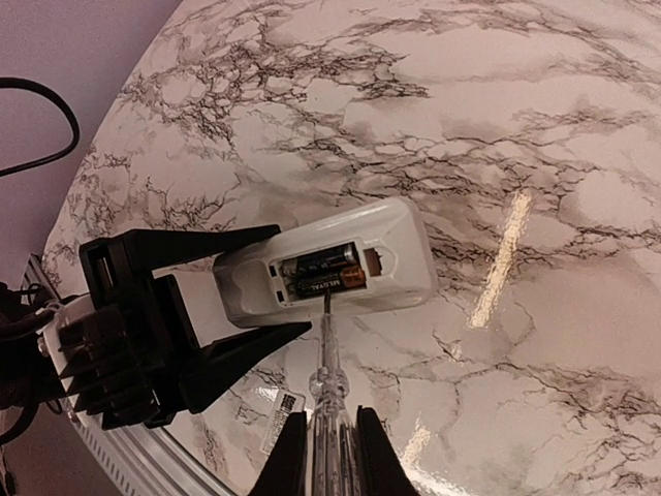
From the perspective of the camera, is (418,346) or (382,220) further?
(418,346)

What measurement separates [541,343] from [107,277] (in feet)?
0.845

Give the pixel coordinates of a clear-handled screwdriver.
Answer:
(331,382)

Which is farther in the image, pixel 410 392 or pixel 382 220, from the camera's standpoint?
pixel 410 392

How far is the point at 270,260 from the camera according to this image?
17.9 cm

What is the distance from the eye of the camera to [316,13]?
1.204 ft

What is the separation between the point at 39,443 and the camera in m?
0.399

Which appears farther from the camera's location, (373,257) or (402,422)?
(402,422)

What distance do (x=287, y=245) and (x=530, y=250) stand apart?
0.164 meters

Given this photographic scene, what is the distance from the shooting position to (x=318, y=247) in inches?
6.47

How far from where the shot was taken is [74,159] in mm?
553

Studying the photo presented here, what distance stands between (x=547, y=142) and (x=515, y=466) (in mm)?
233

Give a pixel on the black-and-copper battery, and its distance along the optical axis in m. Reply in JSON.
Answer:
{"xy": [335, 277], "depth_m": 0.164}

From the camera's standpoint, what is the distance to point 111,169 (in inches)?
18.14

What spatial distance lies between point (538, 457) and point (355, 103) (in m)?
0.317

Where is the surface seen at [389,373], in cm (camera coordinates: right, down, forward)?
(4.6, 8.9, 23.3)

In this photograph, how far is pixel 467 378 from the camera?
0.211 m

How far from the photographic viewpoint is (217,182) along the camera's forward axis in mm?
350

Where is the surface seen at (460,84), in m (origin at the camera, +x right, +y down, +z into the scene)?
(0.117, -0.137, 0.268)
